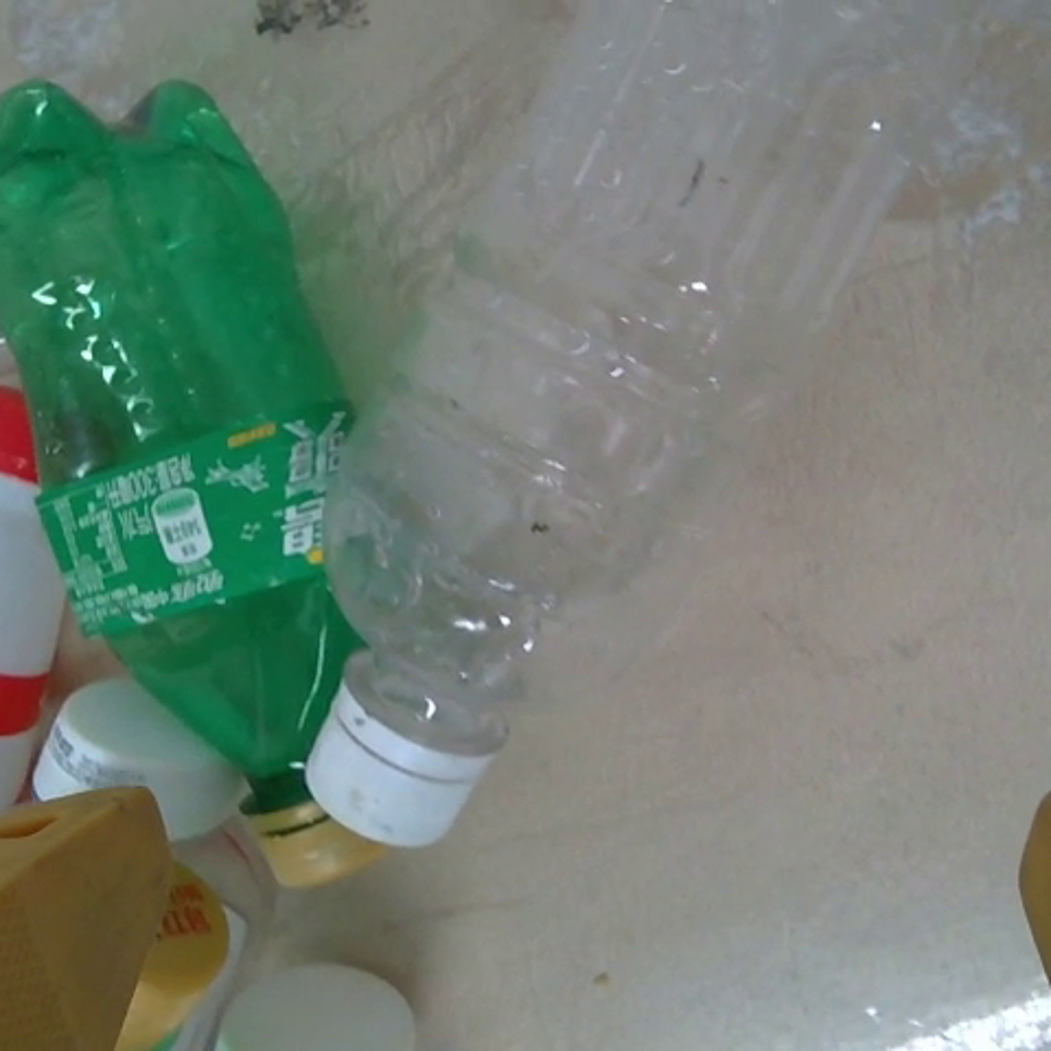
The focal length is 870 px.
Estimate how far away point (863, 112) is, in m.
0.12
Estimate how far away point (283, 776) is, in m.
0.17
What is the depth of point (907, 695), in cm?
16.7
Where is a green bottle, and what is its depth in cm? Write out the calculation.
Location: (128, 246)
Edge pixels: (90, 112), (307, 829)
Apparent span = √((307 - 90)² + (829 - 112)²) = 749 px
True span ≈ 14.1 cm
Depth = focal length · true span / apparent span = 870 · 14.1 / 749 = 16.4 cm
